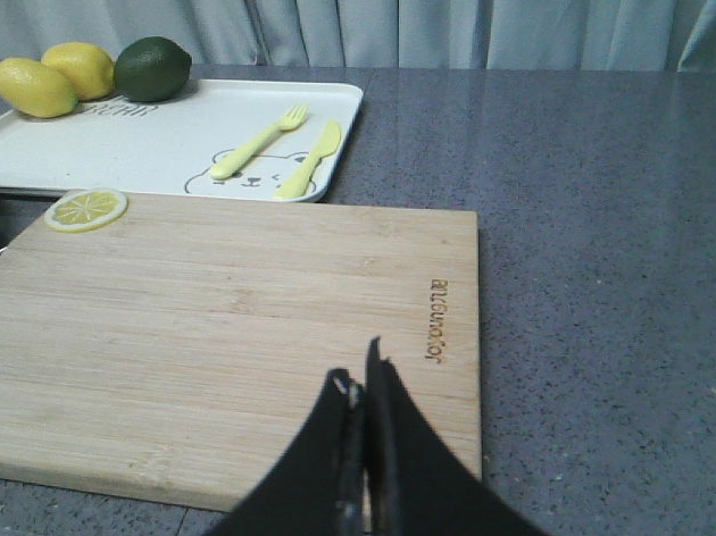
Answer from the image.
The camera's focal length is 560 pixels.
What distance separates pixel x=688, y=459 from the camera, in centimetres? 26.6 centimeters.
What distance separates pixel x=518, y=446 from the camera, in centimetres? 27.4 centimeters.
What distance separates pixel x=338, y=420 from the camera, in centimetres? 9.0 centimeters.
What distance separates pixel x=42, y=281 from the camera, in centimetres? 36.1 centimeters.
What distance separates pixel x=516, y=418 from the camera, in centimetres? 28.7 centimeters.
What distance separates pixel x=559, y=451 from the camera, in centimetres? 27.1 centimeters.
